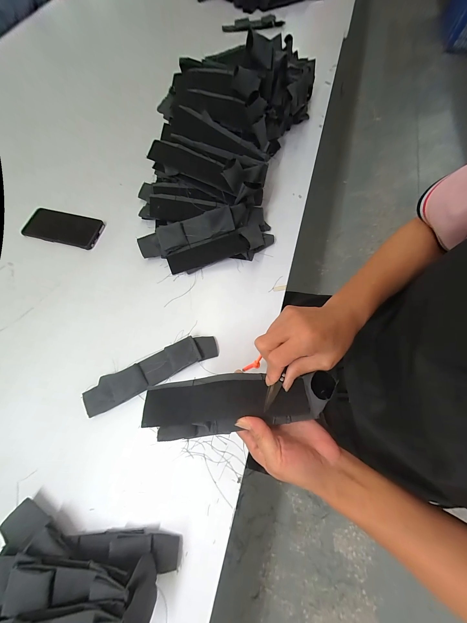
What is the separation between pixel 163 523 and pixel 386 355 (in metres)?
0.371

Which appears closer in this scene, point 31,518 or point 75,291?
point 31,518

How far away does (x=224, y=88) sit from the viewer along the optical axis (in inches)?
18.29

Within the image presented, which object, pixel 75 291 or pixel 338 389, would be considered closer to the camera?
pixel 338 389

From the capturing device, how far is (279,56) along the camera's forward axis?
1.554 ft

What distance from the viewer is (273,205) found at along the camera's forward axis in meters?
0.516

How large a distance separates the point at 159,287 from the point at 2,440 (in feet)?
1.130

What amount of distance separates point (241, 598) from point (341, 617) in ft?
1.259

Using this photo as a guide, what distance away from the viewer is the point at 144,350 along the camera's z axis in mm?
405

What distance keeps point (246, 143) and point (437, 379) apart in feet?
1.561

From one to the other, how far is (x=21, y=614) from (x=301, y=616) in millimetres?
1120

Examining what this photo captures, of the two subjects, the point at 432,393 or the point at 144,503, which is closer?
the point at 432,393

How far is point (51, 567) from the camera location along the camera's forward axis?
265mm

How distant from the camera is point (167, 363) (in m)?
0.382

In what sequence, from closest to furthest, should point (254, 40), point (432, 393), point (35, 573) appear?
point (432, 393), point (35, 573), point (254, 40)

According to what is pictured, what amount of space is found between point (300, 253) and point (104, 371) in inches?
47.38

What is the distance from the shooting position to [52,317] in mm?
440

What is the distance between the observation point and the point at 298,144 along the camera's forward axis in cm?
62.6

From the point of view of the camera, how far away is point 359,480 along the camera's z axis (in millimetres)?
218

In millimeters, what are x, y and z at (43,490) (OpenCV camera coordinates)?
(-278, 261, 330)

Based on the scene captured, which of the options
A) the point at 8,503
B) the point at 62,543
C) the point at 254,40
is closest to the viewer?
the point at 62,543

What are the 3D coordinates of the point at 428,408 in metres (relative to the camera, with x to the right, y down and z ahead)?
(0.152, 0.076, 0.176)

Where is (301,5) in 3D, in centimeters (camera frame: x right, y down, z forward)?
(26.3, -119.0, 87.7)
